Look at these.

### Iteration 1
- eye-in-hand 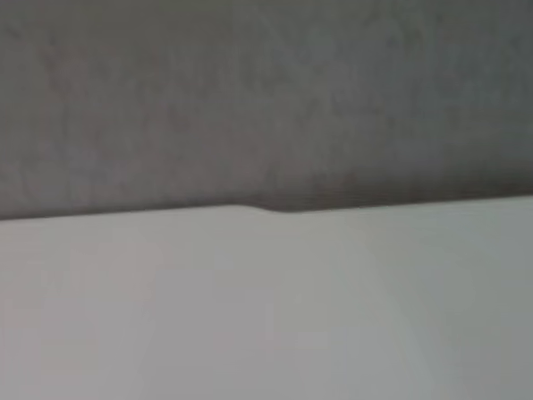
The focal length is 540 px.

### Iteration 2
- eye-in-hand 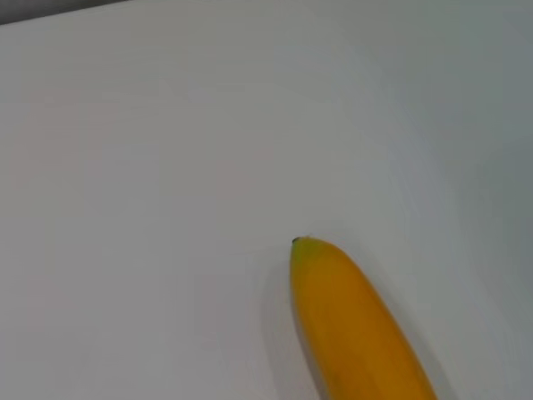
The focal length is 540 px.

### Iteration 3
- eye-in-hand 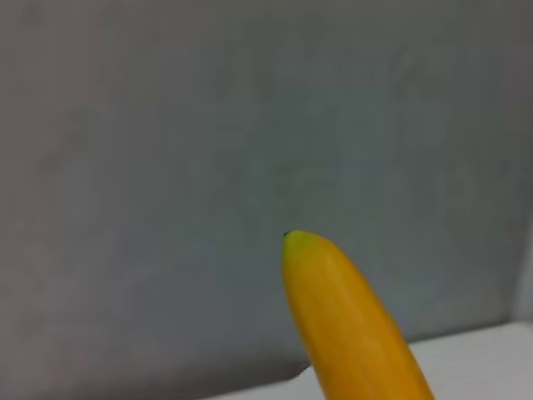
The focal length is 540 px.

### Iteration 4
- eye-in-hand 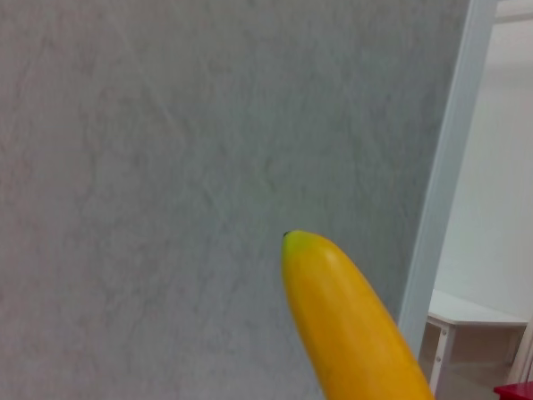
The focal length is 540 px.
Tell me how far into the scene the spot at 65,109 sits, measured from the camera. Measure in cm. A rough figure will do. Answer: Approximately 52 centimeters.
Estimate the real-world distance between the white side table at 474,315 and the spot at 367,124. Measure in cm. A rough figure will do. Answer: I'd say 153 centimeters.
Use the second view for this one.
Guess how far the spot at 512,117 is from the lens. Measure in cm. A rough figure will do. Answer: 33 centimeters, roughly.
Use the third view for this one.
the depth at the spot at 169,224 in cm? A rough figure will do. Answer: I'd estimate 57 centimeters.
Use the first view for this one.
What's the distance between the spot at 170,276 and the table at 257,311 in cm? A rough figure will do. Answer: Around 9 centimeters.
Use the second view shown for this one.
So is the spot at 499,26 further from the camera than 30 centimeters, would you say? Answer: Yep.
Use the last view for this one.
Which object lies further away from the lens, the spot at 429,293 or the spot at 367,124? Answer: That would be the spot at 429,293.
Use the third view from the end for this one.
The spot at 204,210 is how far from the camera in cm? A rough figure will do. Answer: About 31 centimeters from the camera.
